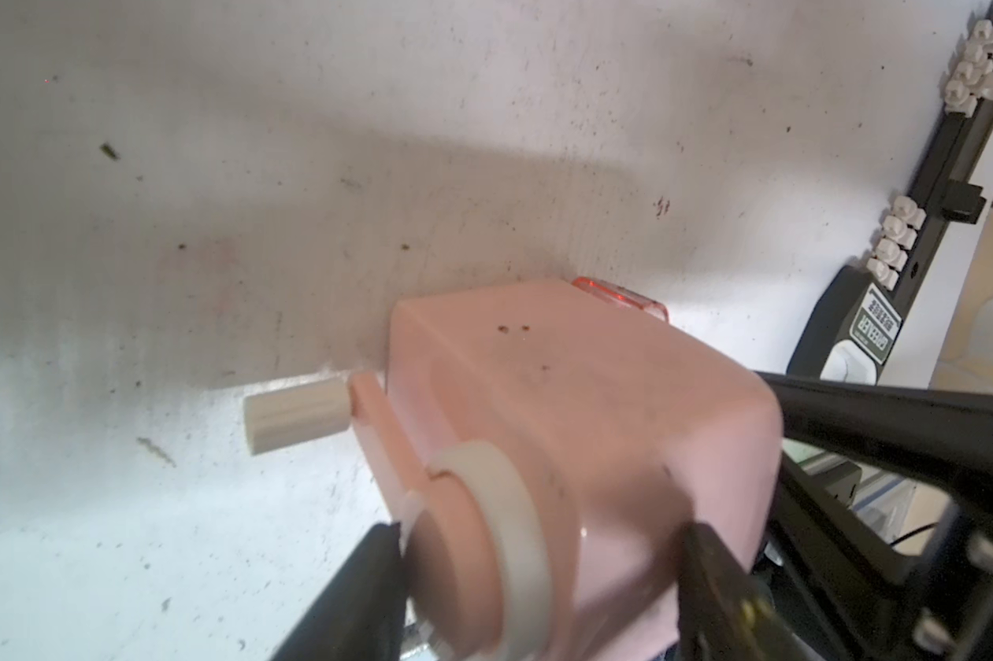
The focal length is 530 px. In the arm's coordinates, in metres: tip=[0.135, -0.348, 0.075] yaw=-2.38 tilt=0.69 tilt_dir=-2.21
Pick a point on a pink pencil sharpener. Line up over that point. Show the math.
Pink pencil sharpener: pixel (574, 437)
Going straight down, the gripper lands at: (542, 551)
Offset right in the image ≈ 0.006 m
Offset up in the image ≈ 0.022 m
Image right, in the arm's axes = (cos(yaw), sin(yaw)) = (cos(-2.38), sin(-2.38)) = (-0.724, -0.690)
Image up, in the arm's axes = (-sin(yaw), cos(yaw)) = (0.690, -0.724)
Move = offset right × image right + offset up × image up = 0.006 × (-0.724, -0.690) + 0.022 × (0.690, -0.724) = (0.011, -0.020) m
New position = tip + move = (0.135, -0.348) + (0.011, -0.020) = (0.146, -0.368) m
Distance to move = √(0.011² + (-0.020)²) = 0.023 m
Lined up to begin with (within 0.02 m)? 0.023 ≥ 0.02, so no
